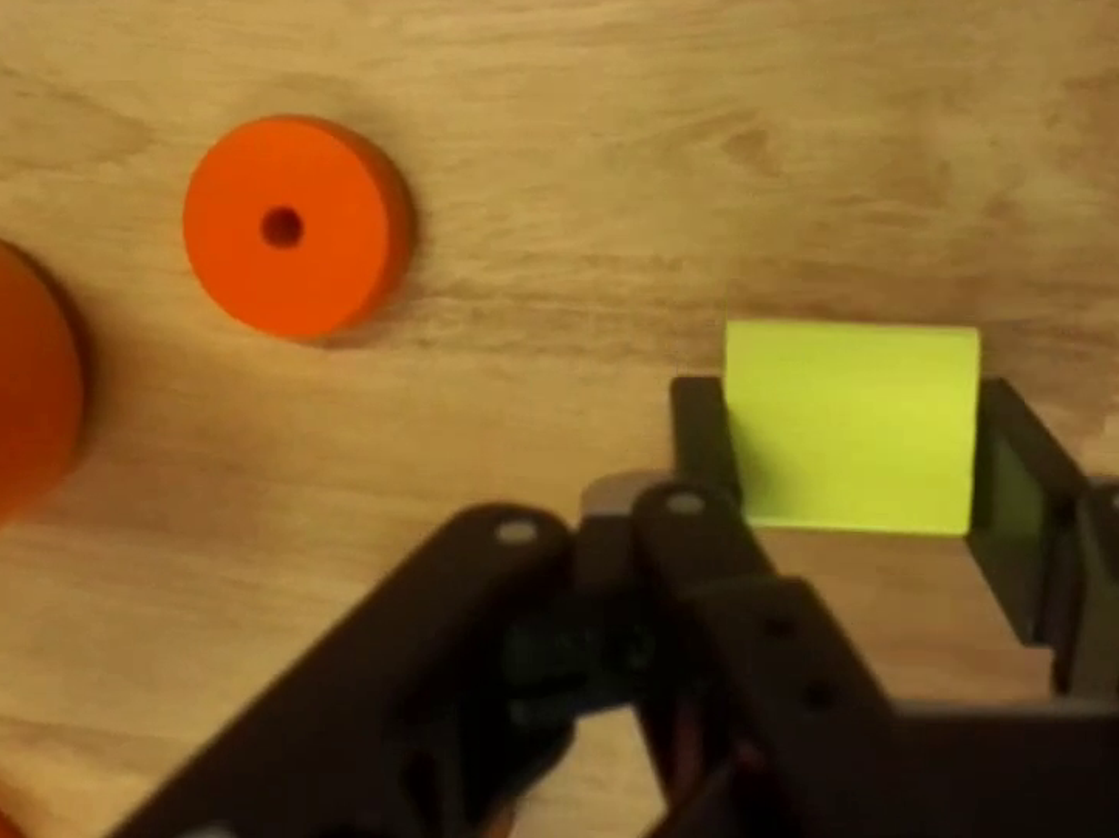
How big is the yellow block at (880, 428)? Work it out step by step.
Physical size: about 3.3 cm
Edge pixels: (730, 422), (975, 432)
Size in pixels = sqrt((975 - 730)^2 + (432 - 422)^2) = 245 px
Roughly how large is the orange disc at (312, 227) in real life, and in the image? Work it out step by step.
Physical size: about 3.8 cm
Edge pixels: (183, 227), (412, 227)
Size in pixels = 412 - 183 = 229 px
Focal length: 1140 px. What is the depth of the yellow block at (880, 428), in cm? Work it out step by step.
Distance from the camera = focal length * physical size / size in pixels = 1140 * 3.3 / 245 = 15.4 cm
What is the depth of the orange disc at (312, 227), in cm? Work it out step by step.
Distance from the camera = focal length * physical size / size in pixels = 1140 * 3.8 / 229 = 18.9 cm
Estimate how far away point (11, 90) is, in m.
0.199
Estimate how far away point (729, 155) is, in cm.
18.4
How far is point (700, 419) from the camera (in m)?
0.151
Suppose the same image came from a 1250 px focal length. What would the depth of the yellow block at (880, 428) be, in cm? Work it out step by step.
Distance from the camera = focal length * physical size / size in pixels = 1250 * 3.3 / 245 = 16.8 cm
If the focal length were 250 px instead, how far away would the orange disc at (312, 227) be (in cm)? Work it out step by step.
Distance from the camera = focal length * physical size / size in pixels = 250 * 3.8 / 229 = 4.1 cm
